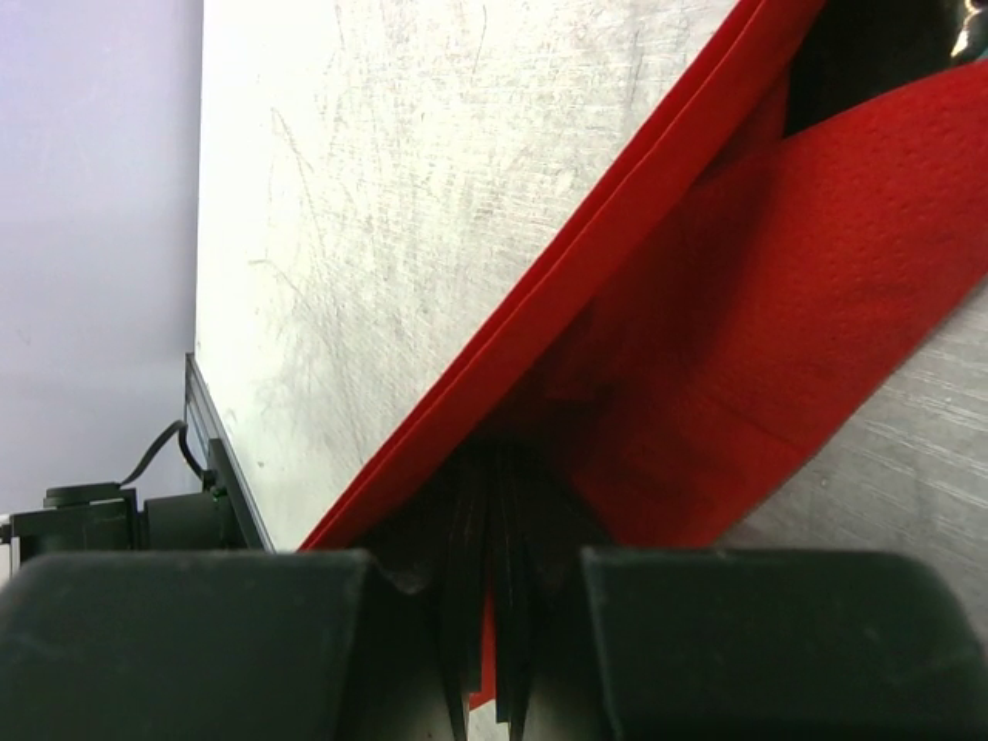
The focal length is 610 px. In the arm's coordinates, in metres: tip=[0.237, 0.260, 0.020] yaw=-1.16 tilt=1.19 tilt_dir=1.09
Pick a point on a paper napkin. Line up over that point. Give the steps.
Paper napkin: at (741, 355)
Spot straight below the gripper: (533, 438)
Gap right in the picture ≈ 0.063 m
Gap up in the picture ≈ 0.024 m
Picture right, in the arm's axes = (cos(yaw), sin(yaw)) = (cos(-1.16), sin(-1.16)) = (0.399, -0.917)
Picture up, in the arm's axes = (-sin(yaw), cos(yaw)) = (0.917, 0.399)
Move = gap right * picture right + gap up * picture up = 0.063 * (0.399, -0.917) + 0.024 * (0.917, 0.399) = (0.047, -0.048) m
Goal = tip + move = (0.237, 0.260) + (0.047, -0.048) = (0.284, 0.212) m
Distance to move = sqrt(0.047^2 + (-0.048)^2) = 0.067 m
Already lined up (within 0.02 m)? 0.067 >= 0.02, so no
